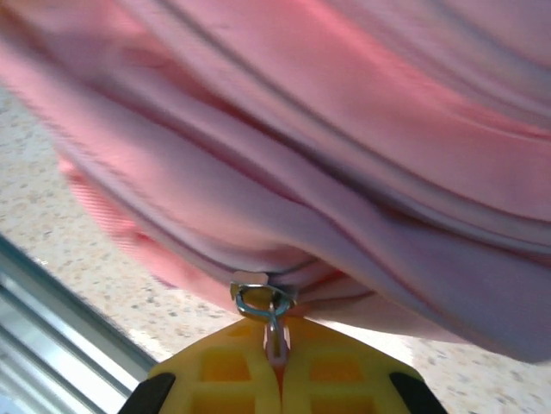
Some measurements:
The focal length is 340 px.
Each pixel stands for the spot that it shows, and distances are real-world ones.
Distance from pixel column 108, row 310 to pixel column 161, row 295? Somewhere around 4.3 cm.
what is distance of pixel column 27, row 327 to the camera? About 23.4 cm from the camera.
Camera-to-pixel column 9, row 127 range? Roughly 21.0 cm from the viewpoint.
